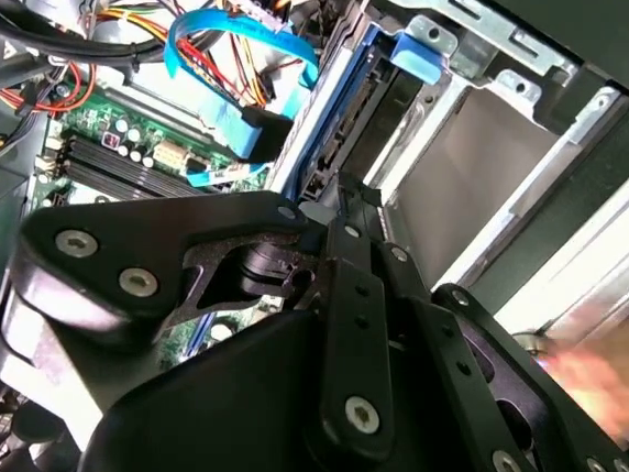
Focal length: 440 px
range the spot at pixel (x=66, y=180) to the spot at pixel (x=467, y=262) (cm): 29.4
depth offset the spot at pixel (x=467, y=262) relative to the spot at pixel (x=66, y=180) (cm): -15.1
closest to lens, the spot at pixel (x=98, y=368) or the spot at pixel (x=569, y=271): spot at pixel (x=98, y=368)
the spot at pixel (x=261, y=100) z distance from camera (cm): 25.1
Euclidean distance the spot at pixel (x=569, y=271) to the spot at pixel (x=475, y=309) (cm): 31.5
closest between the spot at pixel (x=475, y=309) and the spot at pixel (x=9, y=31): spot at pixel (x=475, y=309)
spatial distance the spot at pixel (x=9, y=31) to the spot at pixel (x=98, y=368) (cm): 18.8
